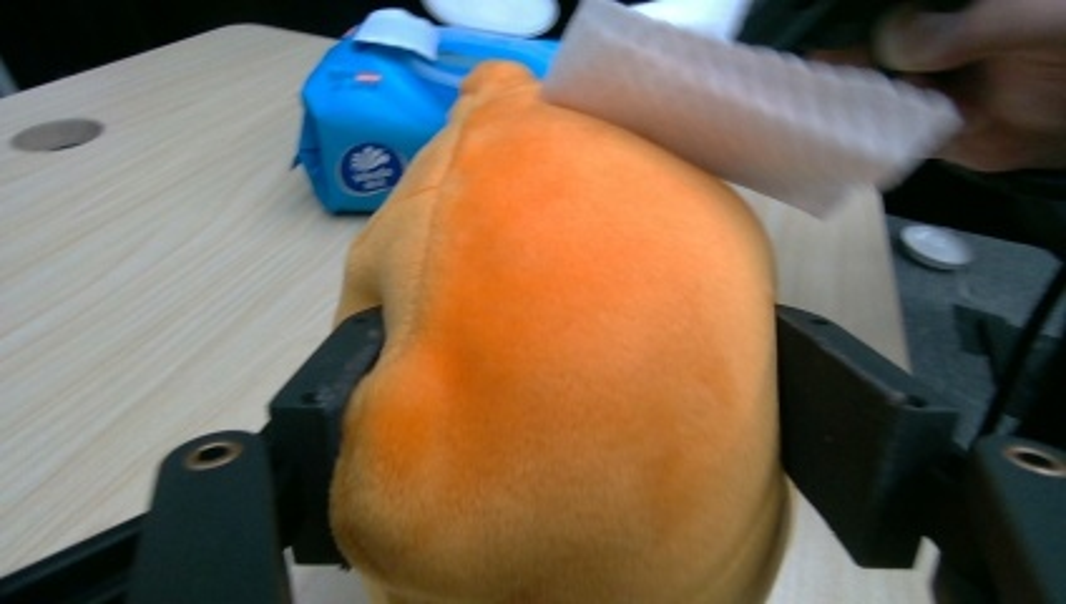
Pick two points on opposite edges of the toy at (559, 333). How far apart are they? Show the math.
Real span: about 5.8 cm
Endpoints: (385, 333), (773, 333)
Span in pixels = 773 - 385 = 388 px
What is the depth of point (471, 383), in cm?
7.0
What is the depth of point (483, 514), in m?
0.07
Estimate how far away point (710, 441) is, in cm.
7.0
